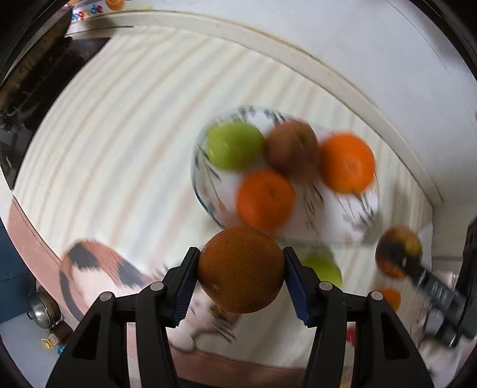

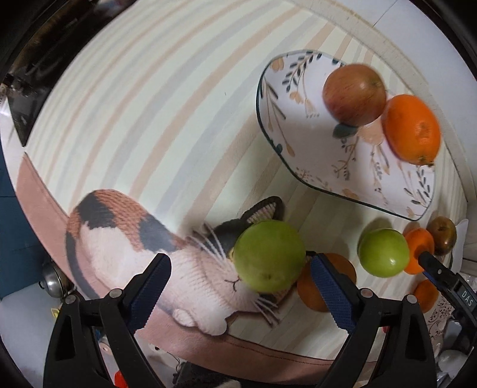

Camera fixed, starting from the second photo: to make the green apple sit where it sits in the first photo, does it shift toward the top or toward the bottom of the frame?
Toward the top
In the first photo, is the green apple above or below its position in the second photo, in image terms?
Above
